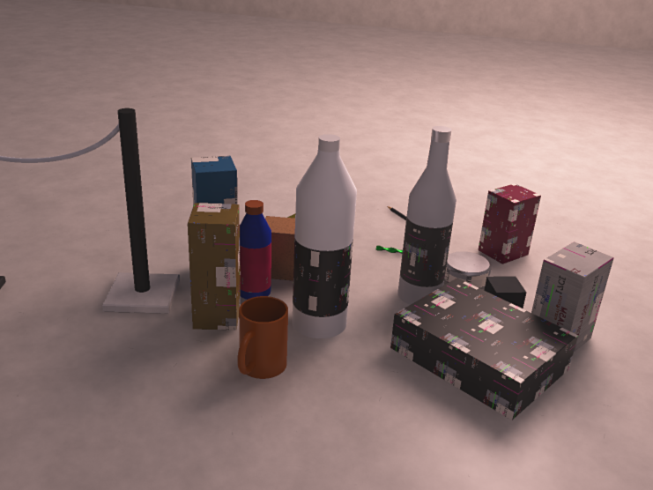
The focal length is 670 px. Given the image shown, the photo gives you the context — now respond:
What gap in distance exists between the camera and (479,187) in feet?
5.312

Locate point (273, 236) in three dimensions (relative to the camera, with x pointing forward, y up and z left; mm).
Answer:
(1156, 14, 91)

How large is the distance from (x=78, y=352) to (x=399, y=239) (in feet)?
2.140

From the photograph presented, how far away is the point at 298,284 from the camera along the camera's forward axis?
3.351 ft

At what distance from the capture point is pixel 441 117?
210.4 cm

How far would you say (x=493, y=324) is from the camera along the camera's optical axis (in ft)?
3.250

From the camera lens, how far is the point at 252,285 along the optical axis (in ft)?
3.669

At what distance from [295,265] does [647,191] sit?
105.7 cm

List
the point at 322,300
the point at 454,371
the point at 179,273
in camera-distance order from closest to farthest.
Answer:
the point at 454,371 < the point at 322,300 < the point at 179,273

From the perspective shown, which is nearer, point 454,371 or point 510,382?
point 510,382

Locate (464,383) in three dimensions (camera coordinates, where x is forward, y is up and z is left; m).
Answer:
(0.945, -0.194, -0.194)

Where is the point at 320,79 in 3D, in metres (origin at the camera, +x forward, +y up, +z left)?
(2.439, 0.599, 0.022)

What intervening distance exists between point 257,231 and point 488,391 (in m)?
0.429

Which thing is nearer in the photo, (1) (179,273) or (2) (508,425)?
(2) (508,425)

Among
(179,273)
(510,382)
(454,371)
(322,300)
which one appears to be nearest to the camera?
(510,382)

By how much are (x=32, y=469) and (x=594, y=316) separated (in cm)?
82.1

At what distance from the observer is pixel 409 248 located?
110.6 centimetres

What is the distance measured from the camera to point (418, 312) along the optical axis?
3.312ft

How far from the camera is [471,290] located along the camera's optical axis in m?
1.073

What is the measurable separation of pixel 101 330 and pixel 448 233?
564mm

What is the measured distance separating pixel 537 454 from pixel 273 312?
402mm

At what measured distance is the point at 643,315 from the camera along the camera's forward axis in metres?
1.151

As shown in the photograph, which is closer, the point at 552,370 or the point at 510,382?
the point at 510,382
